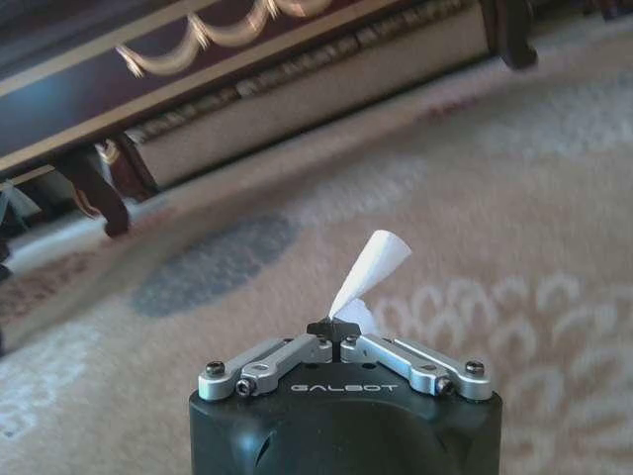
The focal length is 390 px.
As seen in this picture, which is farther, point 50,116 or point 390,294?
point 50,116

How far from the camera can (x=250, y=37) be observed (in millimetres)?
560

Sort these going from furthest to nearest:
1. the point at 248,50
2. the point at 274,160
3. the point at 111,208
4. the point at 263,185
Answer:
1. the point at 274,160
2. the point at 111,208
3. the point at 263,185
4. the point at 248,50

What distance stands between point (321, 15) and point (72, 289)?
899 millimetres

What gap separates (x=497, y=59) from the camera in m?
1.65

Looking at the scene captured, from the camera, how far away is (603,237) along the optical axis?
40.9 cm

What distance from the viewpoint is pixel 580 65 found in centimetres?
105.9

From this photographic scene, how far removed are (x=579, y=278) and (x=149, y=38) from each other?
0.61m

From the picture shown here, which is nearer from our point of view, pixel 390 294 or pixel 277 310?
pixel 390 294

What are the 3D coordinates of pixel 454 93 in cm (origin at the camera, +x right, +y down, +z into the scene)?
(50.8, -51.9, 135.8)

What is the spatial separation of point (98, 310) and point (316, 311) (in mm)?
540

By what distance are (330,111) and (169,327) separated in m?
1.36

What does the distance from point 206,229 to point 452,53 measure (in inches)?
52.66

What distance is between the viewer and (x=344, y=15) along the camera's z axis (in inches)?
22.01

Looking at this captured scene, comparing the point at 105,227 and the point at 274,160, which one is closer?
the point at 105,227

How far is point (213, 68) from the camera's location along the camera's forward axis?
1.884 ft

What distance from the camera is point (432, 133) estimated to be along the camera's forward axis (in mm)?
1016

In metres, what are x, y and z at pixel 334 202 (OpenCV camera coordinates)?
(0.051, -0.081, 0.831)

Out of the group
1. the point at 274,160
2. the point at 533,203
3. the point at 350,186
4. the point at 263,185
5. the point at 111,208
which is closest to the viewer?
the point at 533,203

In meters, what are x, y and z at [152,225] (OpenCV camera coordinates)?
(-0.542, -0.052, 1.326)

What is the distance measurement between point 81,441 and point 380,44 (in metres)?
1.67

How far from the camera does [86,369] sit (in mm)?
588

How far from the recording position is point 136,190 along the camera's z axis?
1806 mm
